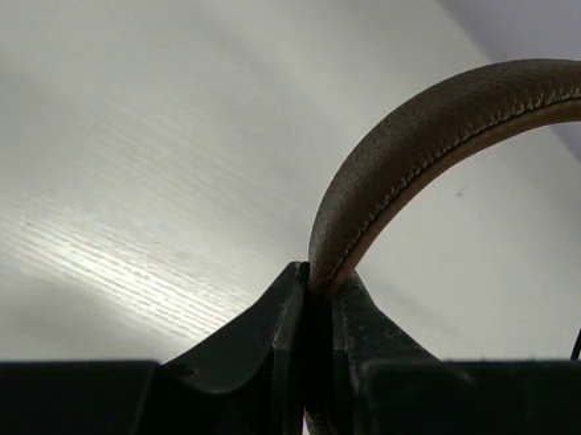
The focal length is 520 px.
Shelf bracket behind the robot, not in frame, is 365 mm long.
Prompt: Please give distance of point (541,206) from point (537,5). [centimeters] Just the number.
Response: 22.1

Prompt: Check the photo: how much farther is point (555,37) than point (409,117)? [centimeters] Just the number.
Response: 41.2

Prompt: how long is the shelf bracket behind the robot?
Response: The shelf bracket is 365 mm long.

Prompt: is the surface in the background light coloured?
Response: Yes, it's a pale whitish-grey surface.

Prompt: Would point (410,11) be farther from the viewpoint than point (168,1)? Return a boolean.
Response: true

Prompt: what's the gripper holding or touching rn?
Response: brown leather-look stitched band

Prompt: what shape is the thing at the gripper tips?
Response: curved arc

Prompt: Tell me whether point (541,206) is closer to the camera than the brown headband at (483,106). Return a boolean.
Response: false

